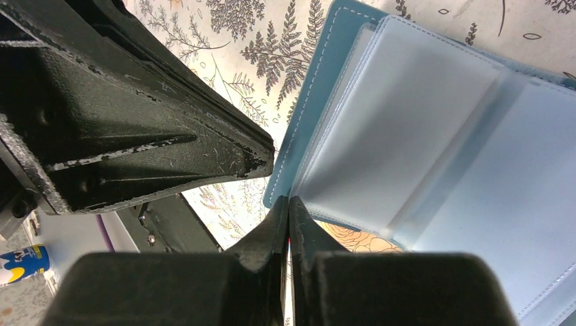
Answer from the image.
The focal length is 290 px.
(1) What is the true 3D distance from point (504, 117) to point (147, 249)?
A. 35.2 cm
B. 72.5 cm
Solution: A. 35.2 cm
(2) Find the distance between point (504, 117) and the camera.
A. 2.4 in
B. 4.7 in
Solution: B. 4.7 in
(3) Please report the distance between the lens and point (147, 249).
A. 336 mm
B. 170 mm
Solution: A. 336 mm
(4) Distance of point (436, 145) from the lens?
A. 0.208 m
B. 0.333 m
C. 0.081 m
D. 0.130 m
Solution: D. 0.130 m
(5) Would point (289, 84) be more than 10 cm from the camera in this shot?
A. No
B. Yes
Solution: B. Yes
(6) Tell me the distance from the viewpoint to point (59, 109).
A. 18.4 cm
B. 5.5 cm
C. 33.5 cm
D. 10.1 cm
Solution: D. 10.1 cm
